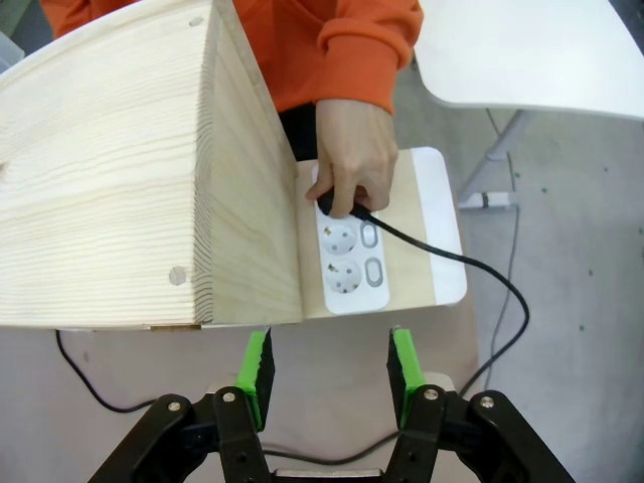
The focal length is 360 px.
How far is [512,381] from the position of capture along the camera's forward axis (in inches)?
48.35

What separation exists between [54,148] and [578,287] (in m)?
1.67

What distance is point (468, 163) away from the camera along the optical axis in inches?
57.33

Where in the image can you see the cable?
[453, 257]

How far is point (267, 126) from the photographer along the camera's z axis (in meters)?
0.30

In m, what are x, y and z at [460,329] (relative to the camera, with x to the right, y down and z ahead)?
(0.181, 0.104, 0.449)

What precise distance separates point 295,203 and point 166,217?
29.6 centimetres

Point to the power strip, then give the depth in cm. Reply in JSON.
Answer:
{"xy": [347, 264], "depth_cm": 39.0}

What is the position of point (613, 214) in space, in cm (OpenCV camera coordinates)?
(135.9, -16.7, 131.1)

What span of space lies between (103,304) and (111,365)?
1.449 feet

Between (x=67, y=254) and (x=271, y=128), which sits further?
(x=271, y=128)

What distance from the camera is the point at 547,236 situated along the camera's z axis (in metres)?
1.33

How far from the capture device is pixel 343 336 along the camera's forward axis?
462mm

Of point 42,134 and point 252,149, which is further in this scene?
point 252,149

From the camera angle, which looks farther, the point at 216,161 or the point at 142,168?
the point at 216,161

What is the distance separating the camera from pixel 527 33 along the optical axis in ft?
1.80

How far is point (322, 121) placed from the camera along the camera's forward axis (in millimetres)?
328

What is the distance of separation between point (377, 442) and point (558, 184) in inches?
57.48

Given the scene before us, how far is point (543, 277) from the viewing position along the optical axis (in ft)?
4.25
